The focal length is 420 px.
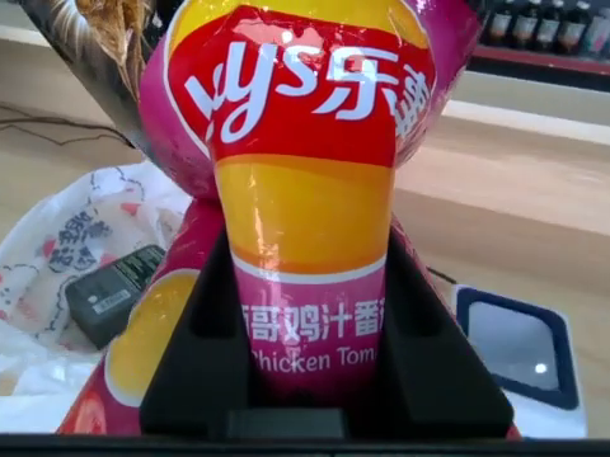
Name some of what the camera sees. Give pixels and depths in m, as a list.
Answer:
- scanner (515, 349): 0.332 m
- chips bag (304, 165): 0.067 m

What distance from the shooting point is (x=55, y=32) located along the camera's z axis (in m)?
0.109

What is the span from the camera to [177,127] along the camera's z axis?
0.091 m

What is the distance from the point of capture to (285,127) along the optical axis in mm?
67

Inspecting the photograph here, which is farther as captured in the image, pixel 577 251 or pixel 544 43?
pixel 544 43

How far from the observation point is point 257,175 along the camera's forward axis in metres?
0.069

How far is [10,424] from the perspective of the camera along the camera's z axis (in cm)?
24.3

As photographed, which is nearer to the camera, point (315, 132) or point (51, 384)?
point (315, 132)

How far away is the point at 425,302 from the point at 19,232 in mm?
424

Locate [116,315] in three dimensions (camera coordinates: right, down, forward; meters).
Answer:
(-0.164, 0.076, 0.348)

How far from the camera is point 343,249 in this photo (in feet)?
0.232

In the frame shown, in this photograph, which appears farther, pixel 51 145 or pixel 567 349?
pixel 51 145

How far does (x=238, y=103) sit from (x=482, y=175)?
0.577 meters

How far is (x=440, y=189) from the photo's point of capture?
61.5cm

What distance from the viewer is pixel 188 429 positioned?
6.2 cm

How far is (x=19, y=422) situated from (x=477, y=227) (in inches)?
21.04

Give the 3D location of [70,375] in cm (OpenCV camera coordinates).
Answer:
(-14.8, 9.3, 25.0)
